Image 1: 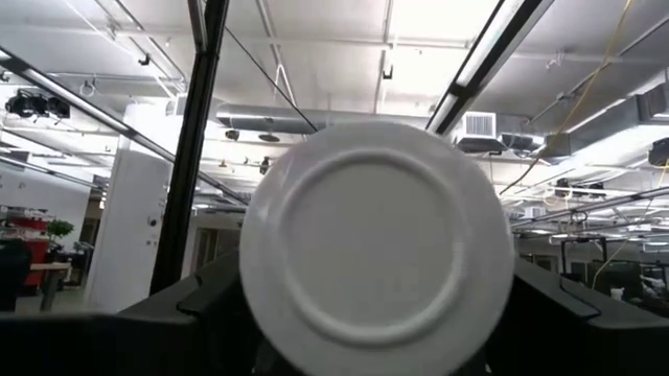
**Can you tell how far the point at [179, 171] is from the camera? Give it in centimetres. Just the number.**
63.4

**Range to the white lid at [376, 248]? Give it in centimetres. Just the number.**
6.0

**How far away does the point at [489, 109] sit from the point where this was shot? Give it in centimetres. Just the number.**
385.4

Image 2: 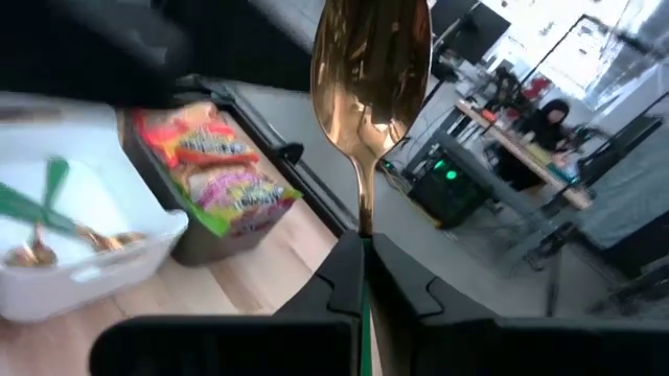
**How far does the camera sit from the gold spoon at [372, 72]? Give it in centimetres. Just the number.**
10.0

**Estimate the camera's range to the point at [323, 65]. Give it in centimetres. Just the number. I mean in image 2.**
10.0

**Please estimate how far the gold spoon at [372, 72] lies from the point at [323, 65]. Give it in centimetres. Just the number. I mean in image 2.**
1.5

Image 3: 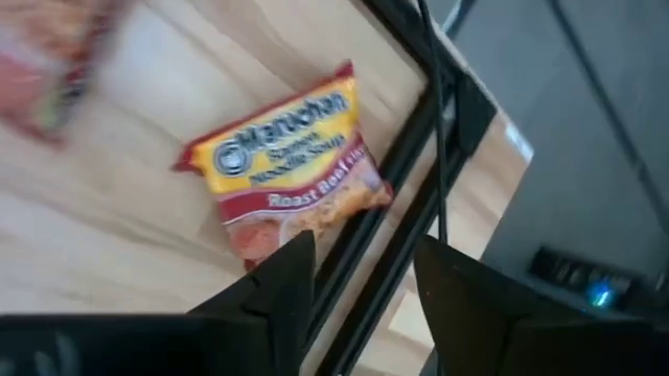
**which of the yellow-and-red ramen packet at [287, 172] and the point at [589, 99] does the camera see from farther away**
point at [589, 99]

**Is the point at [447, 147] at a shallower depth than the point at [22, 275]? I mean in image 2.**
nope

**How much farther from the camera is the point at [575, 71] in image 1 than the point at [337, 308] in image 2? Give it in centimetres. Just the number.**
310.7

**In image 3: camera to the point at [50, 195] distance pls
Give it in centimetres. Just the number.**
20.3

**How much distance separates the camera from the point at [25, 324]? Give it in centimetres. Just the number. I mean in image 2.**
26.9

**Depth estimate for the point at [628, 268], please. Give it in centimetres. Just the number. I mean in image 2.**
389.8

